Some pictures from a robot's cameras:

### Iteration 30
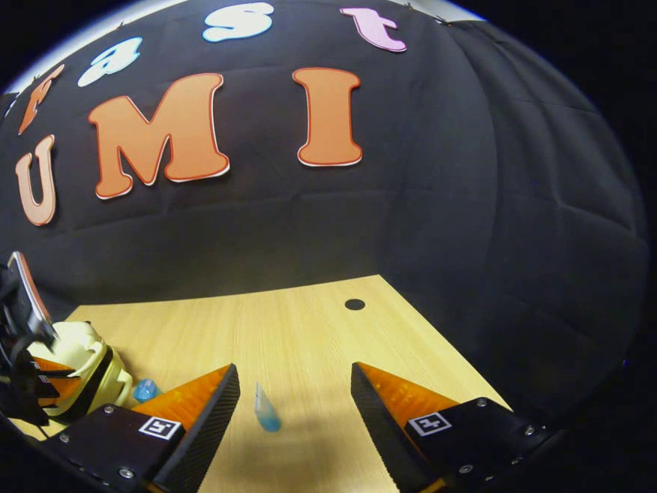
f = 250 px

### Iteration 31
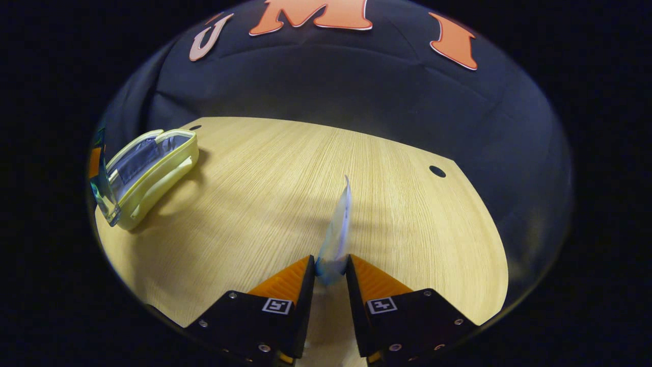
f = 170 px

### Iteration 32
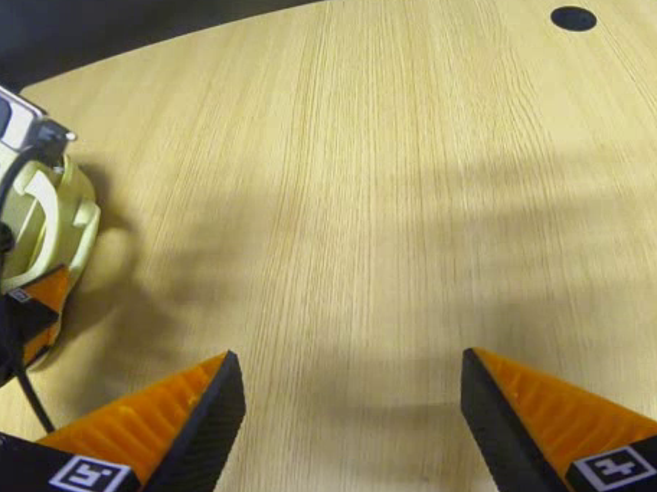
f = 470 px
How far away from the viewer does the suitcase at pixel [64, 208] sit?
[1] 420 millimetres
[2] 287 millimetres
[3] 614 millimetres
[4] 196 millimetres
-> 1
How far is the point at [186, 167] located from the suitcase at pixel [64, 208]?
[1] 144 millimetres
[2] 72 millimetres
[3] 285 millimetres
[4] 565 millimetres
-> 1
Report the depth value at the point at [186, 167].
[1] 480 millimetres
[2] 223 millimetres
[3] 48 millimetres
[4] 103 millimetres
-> 1
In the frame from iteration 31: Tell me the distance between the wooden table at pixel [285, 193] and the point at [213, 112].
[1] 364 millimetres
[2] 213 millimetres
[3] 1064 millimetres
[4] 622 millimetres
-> 4
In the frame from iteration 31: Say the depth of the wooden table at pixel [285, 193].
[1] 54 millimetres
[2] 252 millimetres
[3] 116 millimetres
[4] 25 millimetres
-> 2
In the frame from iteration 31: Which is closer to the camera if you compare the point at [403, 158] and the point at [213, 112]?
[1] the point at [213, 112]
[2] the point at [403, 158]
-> 2
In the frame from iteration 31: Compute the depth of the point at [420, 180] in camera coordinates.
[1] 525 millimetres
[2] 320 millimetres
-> 2
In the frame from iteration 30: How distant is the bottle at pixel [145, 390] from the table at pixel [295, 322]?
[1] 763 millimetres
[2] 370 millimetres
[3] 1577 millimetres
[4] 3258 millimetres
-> 2
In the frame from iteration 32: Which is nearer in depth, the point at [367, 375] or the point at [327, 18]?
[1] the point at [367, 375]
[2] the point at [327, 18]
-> 1
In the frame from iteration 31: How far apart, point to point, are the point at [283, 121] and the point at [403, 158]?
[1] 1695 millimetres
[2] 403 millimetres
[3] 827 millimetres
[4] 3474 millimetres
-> 2
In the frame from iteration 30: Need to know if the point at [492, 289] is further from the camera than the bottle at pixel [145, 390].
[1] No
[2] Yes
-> 2
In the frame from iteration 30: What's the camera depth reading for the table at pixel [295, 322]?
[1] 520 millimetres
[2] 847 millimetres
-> 1
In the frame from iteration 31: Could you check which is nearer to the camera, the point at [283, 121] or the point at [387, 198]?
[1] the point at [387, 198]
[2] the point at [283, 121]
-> 1
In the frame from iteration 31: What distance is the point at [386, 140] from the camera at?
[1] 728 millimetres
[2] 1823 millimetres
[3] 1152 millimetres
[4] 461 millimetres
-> 4
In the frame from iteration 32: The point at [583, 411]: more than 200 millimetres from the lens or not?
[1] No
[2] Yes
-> 1
